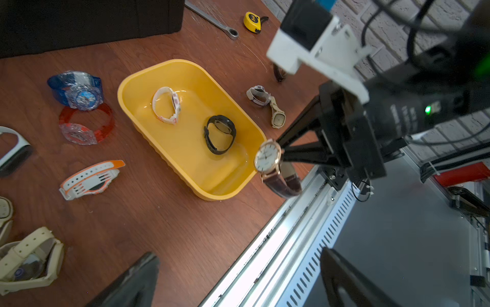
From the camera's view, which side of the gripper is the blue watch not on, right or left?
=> right
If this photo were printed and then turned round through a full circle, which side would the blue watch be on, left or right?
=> left
